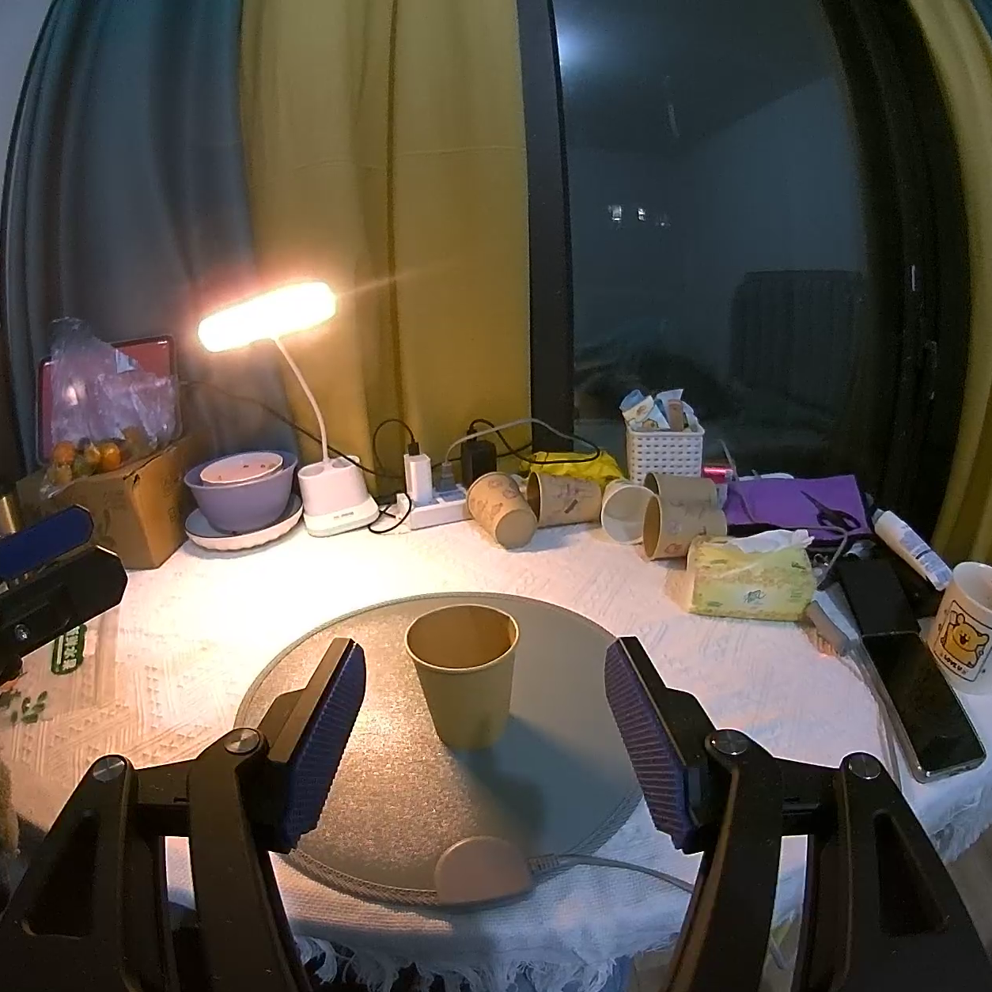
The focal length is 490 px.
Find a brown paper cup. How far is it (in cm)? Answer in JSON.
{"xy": [462, 648], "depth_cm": 32.1}
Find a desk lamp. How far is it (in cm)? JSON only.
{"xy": [335, 494], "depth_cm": 65.2}
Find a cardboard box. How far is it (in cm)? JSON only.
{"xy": [137, 505], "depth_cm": 48.4}
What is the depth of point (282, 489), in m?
0.607
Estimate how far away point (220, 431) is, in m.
0.692
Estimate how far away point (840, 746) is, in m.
0.248
